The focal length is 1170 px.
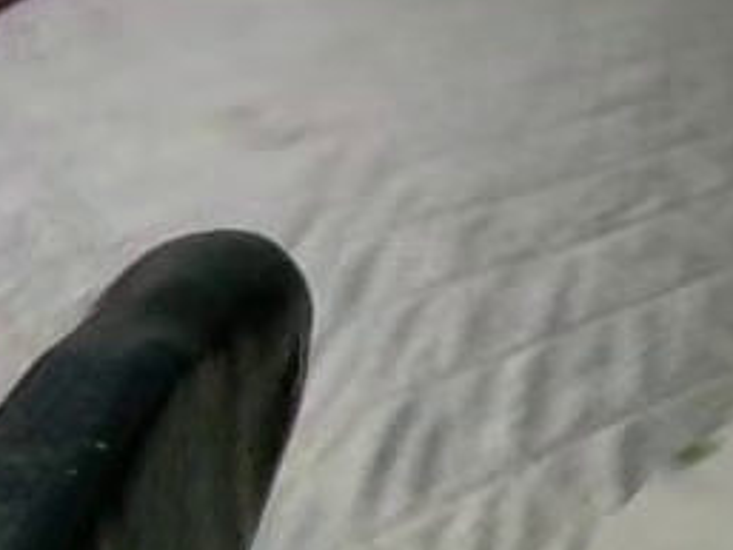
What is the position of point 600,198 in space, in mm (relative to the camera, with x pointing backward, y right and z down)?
(-948, 193, -64)

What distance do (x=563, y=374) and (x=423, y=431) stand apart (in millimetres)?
103

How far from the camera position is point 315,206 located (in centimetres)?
95.8

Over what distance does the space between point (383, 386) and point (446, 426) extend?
59mm

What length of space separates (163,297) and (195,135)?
3.343 feet

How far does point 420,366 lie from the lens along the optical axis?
2.510ft

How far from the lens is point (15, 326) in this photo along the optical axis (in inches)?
33.09

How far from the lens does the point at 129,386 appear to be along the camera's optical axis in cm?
7.6

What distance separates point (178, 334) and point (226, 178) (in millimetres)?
939

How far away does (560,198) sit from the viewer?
37.44 inches

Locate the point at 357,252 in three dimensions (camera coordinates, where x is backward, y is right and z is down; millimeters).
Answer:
(-891, -5, -17)

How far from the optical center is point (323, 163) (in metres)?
1.024

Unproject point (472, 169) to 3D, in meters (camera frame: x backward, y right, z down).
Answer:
(-0.999, 0.091, -0.091)

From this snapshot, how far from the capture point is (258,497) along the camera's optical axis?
99 millimetres

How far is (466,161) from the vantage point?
101.6cm

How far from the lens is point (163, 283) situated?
3.58 inches

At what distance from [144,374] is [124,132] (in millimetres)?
1048
